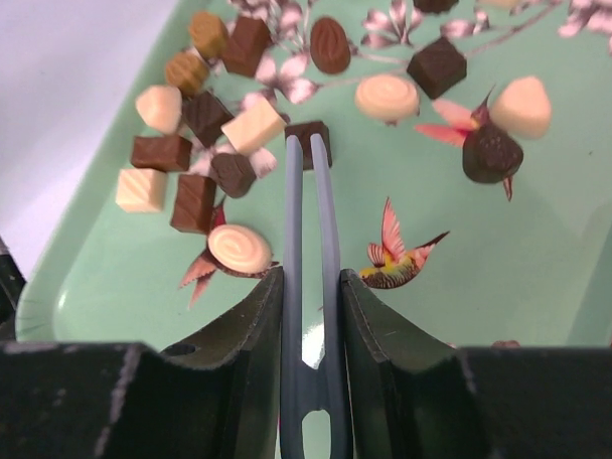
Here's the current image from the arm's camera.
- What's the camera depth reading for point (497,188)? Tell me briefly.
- Roughly 21.9 cm.
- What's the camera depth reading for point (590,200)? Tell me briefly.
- Roughly 20.9 cm.
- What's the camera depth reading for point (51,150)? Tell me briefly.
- Roughly 28.5 cm.
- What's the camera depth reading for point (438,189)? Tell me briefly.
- Roughly 22.4 cm.
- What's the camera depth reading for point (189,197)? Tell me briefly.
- Roughly 23.6 cm.
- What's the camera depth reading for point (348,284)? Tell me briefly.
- Roughly 12.2 cm.
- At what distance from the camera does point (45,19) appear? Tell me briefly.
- Around 30.8 cm.
